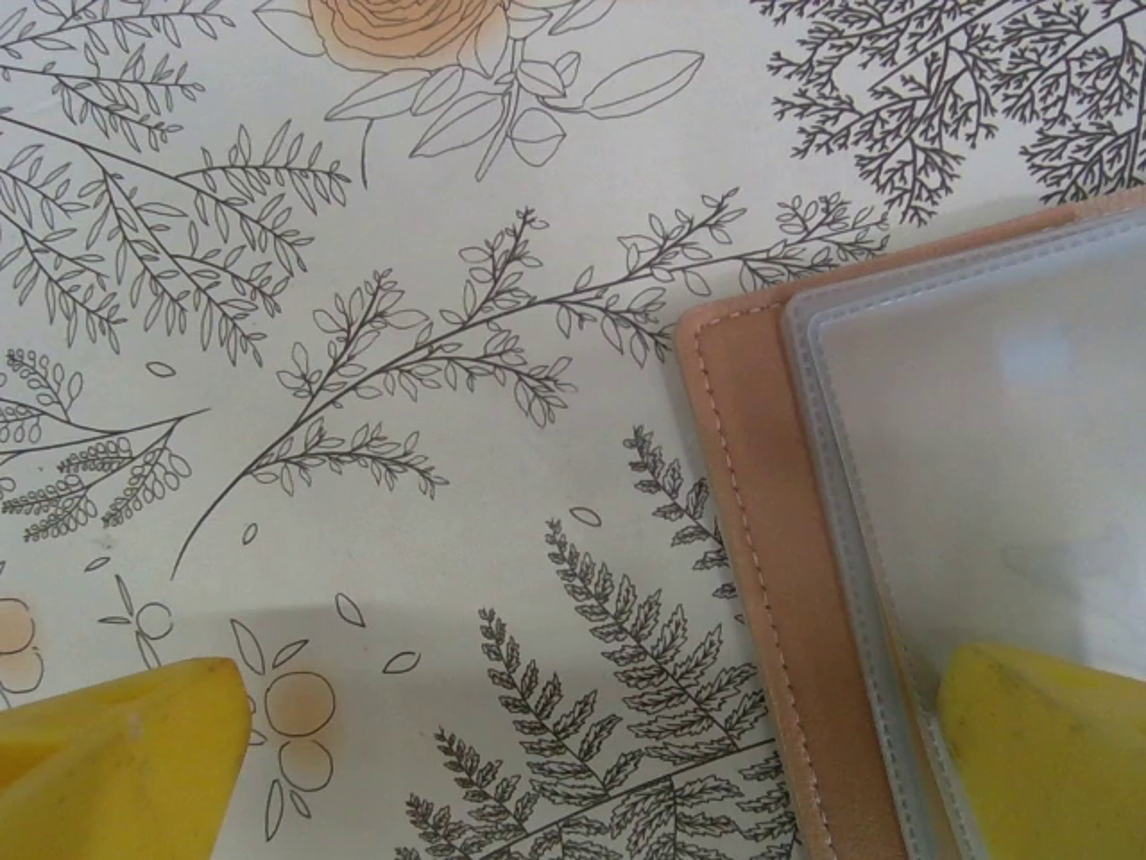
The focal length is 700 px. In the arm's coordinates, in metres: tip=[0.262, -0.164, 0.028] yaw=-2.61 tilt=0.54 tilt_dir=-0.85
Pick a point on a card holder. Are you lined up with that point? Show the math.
Card holder: at (869, 798)
Spot straight below the gripper: (603, 657)
Gap right in the image: about 0.039 m
Gap up in the image: about -0.019 m
Image right, in the arm's axes = (cos(yaw), sin(yaw)) = (cos(-2.61), sin(-2.61)) = (-0.862, -0.507)
Image up, in the arm's axes = (-sin(yaw), cos(yaw)) = (0.507, -0.862)
Move = gap right * image right + gap up * image up = 0.039 * (-0.862, -0.507) + (-0.019) * (0.507, -0.862) = (-0.043, -0.003) m
Target = tip + move = (0.262, -0.164) + (-0.043, -0.003) = (0.219, -0.167) m
Distance to move = sqrt((-0.043)^2 + (-0.003)^2) = 0.043 m
Lined up (within 0.02 m)? 0.043 >= 0.02, so no
